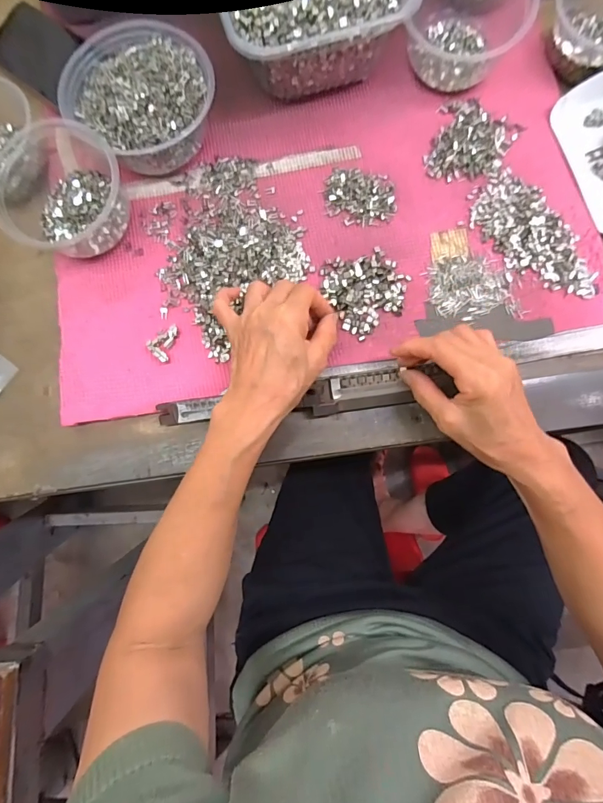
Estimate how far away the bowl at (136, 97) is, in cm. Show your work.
Opposite edges: (57, 95), (214, 95)
True size ≈ 15.1 cm
Size in the image = 214 - 57 = 157 px
Focal length ≈ 410 px
Depth = focal length × true size / size in the image = 410 × 15.1 / 157 = 39.4 cm
